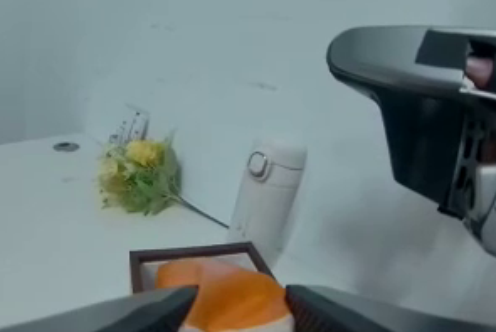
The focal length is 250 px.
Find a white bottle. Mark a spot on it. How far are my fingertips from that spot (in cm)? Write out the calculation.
Where the fingertips would meet: pixel (260, 279), depth ≈ 11.0 cm
White bottle: pixel (274, 166), depth ≈ 24.0 cm
Ahead = object depth − fingertip depth = 24.0 − 11.0 = 13.0 cm
Right of the fingertips ≈ 2.3 cm
Down from the fingertips ≈ -5.0 cm
Total distance = √(ahead² + right² + down²) = √(13.0² + 2.3² + (-5.0)²) = 14.1 cm
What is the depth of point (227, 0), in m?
0.367
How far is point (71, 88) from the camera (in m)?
0.661
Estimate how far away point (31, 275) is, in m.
0.247
